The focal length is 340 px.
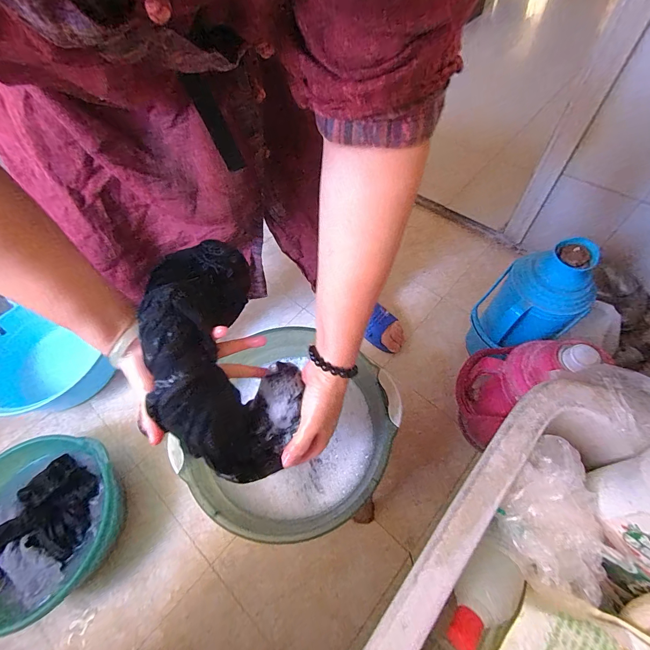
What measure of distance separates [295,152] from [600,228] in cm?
84.9

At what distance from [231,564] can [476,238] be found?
1.15 m

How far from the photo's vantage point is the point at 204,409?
330mm

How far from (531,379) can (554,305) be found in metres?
0.19

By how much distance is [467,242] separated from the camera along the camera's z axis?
114.3cm

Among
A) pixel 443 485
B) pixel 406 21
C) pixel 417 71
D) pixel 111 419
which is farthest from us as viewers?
pixel 111 419

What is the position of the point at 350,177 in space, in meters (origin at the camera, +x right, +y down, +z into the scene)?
(0.021, -0.123, 0.283)

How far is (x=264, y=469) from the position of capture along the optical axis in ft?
1.23

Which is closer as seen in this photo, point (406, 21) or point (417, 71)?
point (406, 21)

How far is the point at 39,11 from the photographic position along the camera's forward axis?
14.6 centimetres

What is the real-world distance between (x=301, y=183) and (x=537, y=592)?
1.992ft

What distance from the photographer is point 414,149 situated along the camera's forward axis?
0.860 ft

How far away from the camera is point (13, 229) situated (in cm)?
29.6

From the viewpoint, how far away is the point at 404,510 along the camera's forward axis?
756mm

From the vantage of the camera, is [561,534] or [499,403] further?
[499,403]

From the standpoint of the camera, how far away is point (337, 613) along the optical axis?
2.208ft

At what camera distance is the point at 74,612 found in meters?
0.71

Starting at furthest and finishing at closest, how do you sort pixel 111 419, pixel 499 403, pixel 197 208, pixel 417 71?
pixel 111 419, pixel 499 403, pixel 197 208, pixel 417 71

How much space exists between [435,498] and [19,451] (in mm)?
951

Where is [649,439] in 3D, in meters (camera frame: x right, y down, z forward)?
(0.315, 0.111, 0.330)

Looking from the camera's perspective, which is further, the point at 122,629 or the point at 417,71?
the point at 122,629

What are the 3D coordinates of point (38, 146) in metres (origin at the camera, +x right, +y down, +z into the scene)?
(-0.364, -0.227, 0.433)

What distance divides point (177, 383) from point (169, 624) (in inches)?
26.27
